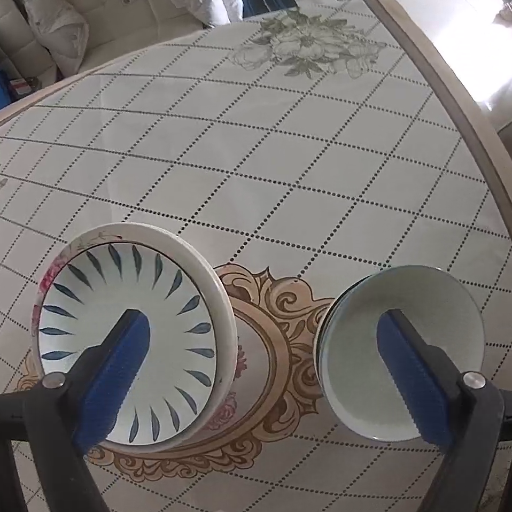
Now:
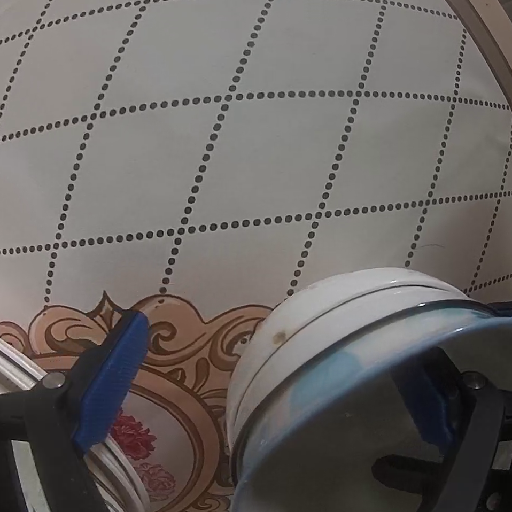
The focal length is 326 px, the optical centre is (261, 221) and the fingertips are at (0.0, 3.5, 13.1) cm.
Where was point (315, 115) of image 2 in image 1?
[394, 218]
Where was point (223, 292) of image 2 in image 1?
[328, 287]
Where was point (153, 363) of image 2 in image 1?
[274, 314]
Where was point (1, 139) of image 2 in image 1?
[239, 174]
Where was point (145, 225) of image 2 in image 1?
[302, 242]
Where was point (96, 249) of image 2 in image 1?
[273, 245]
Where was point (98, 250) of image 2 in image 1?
[274, 245]
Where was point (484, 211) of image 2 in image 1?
[480, 294]
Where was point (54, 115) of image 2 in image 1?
[274, 177]
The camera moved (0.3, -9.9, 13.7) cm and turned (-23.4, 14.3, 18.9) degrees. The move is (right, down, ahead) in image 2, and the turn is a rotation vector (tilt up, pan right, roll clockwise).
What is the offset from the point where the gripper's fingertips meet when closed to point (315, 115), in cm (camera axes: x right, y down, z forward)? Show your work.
Match in image 1: (394, 218)
Lens distortion: small
Corrected for the turn = (394, 218) rotated by (23.4, -14.3, -18.9) degrees = (285, 50)
Disparity in y = 50 - 115 = -65 px
Pixels from centre = 50 - 221 = -171 px
Depth = (focal length * move down - pixels from centre * move ahead) / disparity = (326 * (-9.9) - (-171) * 13.7) / (-65) = (-3227.4 - (-2342.7)) / (-65) = -884.7 / (-65) = 13.6 cm
Right of the camera: about 2.4 cm
Down from the camera: about -4.7 cm
From the fingertips = (right, down, depth) - fingertips = (2.4, -4.7, 13.6) - (0.0, 3.5, 13.1) = (2.4, -8.2, 0.5) cm
Between the fingers? no
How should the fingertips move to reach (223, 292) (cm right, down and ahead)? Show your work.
Match in image 1: (328, 287)
Lens distortion: small
Corrected for the turn = (328, 287) rotated by (23.4, -14.3, -18.9) degrees = (242, 142)
Disparity in y = 142 - 292 = -150 px
Pixels from centre = 142 - 221 = -79 px
Depth = (focal length * move down - pixels from centre * move ahead) / disparity = (326 * (-9.9) - (-79) * 13.7) / (-150) = (-3227.4 - (-1082.3)) / (-150) = -2145.1 / (-150) = 14.3 cm
Right of the camera = (x - centre x) * depth / focal length = (223 - 261) * 14.3 / 326 = -1.7 cm
Down from the camera = (y - centre y) * depth / focal length = (292 - 221) * 14.3 / 326 = 3.1 cm
From the fingertips = (right, down, depth) - fingertips = (-1.7, 3.1, 14.3) - (0.0, 3.5, 13.1) = (-1.7, -0.4, 1.2) cm
Between the fingers? maybe
